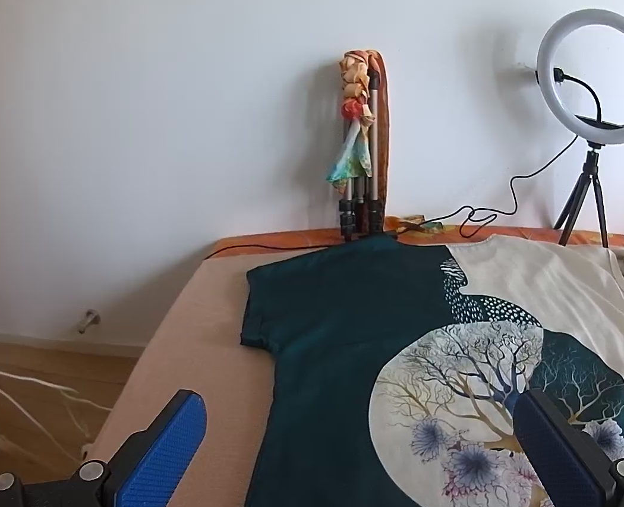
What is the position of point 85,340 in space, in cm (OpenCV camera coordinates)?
(-70.4, 24.3, 94.5)

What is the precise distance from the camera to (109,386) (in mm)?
834

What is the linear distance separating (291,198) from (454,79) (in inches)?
14.82

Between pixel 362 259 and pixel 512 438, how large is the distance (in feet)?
1.179

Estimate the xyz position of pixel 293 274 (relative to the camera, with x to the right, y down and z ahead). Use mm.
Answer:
(-28, 31, 542)

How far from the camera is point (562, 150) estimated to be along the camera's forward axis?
1.917 ft

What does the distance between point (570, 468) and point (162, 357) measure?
43.9cm

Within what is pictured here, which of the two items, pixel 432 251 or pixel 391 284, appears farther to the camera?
pixel 432 251

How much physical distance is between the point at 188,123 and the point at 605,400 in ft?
2.523

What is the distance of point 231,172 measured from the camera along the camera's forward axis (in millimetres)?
687

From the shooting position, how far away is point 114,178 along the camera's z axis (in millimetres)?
710

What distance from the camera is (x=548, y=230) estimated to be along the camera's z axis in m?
0.653

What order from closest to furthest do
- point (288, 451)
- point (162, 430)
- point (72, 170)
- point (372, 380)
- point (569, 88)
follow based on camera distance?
point (162, 430) < point (288, 451) < point (372, 380) < point (569, 88) < point (72, 170)

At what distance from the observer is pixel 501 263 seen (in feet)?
1.724

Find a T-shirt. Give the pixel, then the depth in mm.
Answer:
[344,402], 323 mm

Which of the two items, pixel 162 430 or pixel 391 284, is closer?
pixel 162 430

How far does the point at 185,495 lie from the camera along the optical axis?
0.807 feet

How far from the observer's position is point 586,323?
37.1 cm
